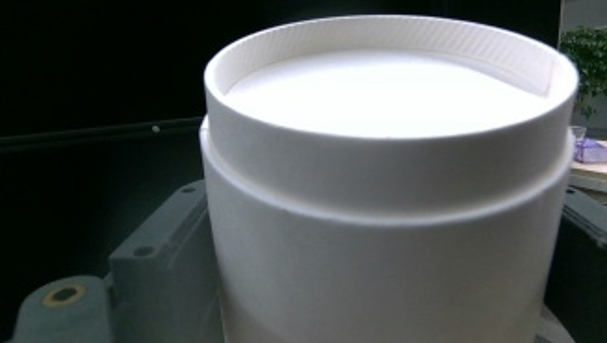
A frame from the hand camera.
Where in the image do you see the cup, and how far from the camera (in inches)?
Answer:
(388, 223), 2.1 in
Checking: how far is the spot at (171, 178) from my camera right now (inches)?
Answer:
48.4
